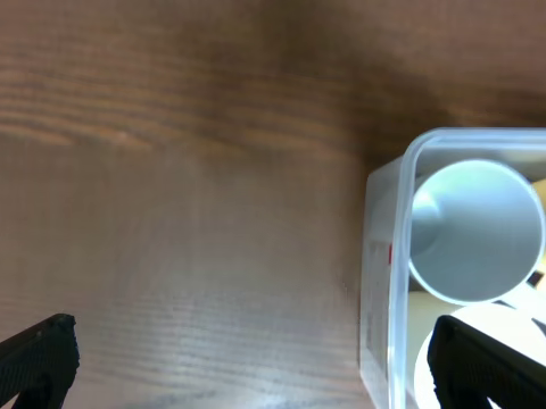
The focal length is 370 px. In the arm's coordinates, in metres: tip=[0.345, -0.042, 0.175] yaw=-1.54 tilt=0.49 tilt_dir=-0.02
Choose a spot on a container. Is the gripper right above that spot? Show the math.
Container: at (543, 152)
Where the gripper would land: (244, 260)
Offset right in the picture ≈ 0.155 m
Offset up in the picture ≈ 0.066 m
Picture right, in the arm's axes = (cos(yaw), sin(yaw)) = (cos(-1.54), sin(-1.54)) = (0.031, -1.000)
Picture up, in the arm's axes = (-sin(yaw), cos(yaw)) = (1.000, 0.031)
Move = offset right * picture right + offset up * picture up = 0.155 * (0.031, -1.000) + 0.066 * (1.000, 0.031) = (0.071, -0.153) m
New position = tip + move = (0.345, -0.042) + (0.071, -0.153) = (0.416, -0.195) m
Distance to move = sqrt(0.071^2 + (-0.153)^2) = 0.169 m
Lined up (within 0.02 m)? 0.169 >= 0.02, so no
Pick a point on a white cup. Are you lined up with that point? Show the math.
White cup: at (479, 220)
Where the gripper would land: (244, 260)
Offset right in the picture ≈ 0.143 m
Offset up in the picture ≈ 0.031 m
Picture right, in the arm's axes = (cos(yaw), sin(yaw)) = (cos(-1.54), sin(-1.54)) = (0.031, -1.000)
Picture up, in the arm's axes = (-sin(yaw), cos(yaw)) = (1.000, 0.031)
Move = offset right * picture right + offset up * picture up = 0.143 * (0.031, -1.000) + 0.031 * (1.000, 0.031) = (0.035, -0.142) m
New position = tip + move = (0.345, -0.042) + (0.035, -0.142) = (0.380, -0.184) m
Distance to move = sqrt(0.035^2 + (-0.142)^2) = 0.146 m
Lined up (within 0.02 m)? 0.146 >= 0.02, so no
